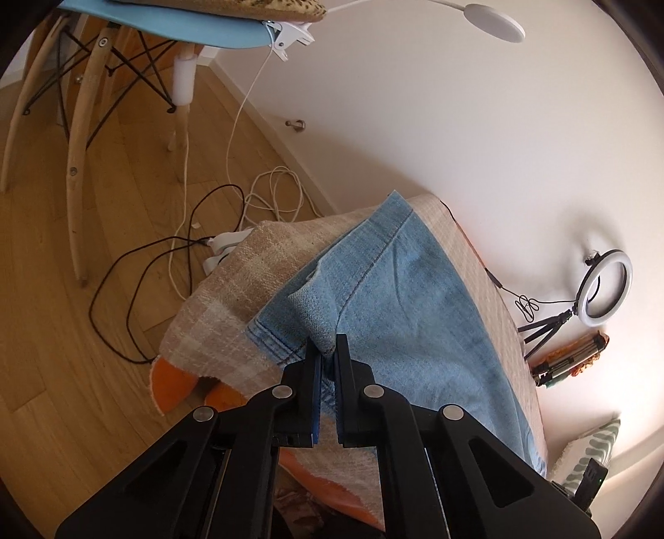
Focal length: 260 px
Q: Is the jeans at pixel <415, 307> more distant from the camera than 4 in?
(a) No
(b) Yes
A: (b)
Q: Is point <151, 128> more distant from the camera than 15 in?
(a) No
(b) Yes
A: (b)
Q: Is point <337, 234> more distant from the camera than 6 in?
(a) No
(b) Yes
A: (b)
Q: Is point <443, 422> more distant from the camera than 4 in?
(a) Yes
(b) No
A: (b)
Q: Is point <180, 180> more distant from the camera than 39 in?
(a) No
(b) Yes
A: (a)
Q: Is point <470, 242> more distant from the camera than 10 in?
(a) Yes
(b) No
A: (a)
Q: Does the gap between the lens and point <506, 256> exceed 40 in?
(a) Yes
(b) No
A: (b)
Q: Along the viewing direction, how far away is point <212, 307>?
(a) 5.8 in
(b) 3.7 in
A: (a)
